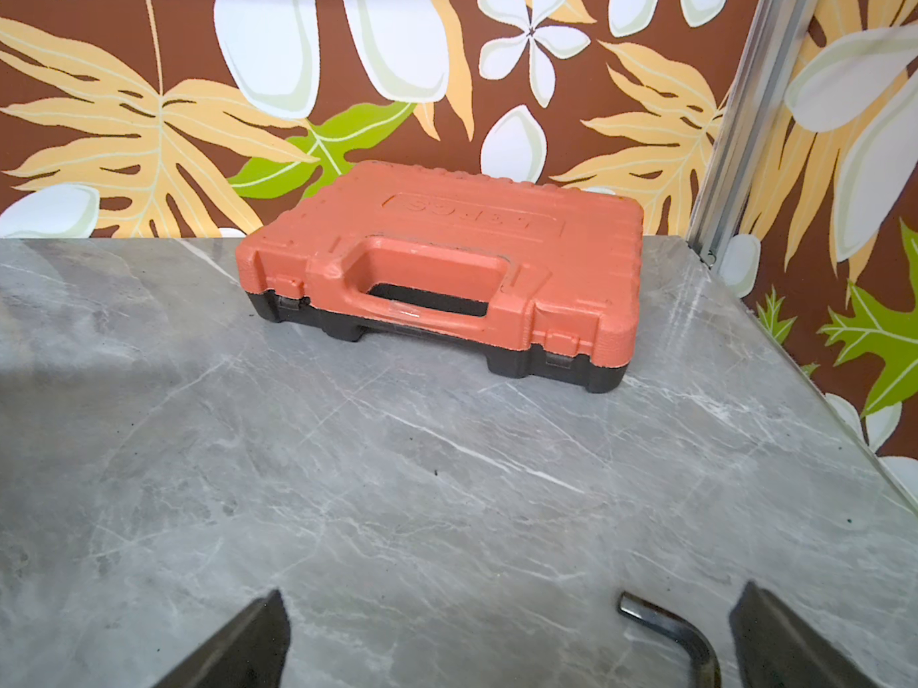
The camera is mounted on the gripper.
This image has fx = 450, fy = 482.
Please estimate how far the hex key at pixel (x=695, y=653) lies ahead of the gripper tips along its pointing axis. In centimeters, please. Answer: 5.1cm
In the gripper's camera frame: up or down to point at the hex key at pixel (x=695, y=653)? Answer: down
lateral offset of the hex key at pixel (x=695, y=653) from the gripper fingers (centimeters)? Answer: right by 7.8cm
